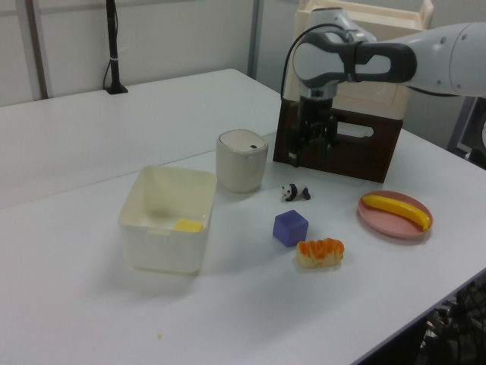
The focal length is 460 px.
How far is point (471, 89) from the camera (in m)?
0.69
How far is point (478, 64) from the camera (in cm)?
65.4
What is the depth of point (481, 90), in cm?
67.7
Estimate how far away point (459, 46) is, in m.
0.68
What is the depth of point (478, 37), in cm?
65.9
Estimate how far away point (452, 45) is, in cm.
68.4
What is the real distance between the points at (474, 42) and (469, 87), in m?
0.06
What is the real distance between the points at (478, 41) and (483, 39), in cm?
0.7
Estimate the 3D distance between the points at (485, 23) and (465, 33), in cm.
3.2
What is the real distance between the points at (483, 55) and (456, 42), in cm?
4.9
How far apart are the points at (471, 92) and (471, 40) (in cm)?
7.6
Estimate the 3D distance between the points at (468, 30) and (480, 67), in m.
0.06
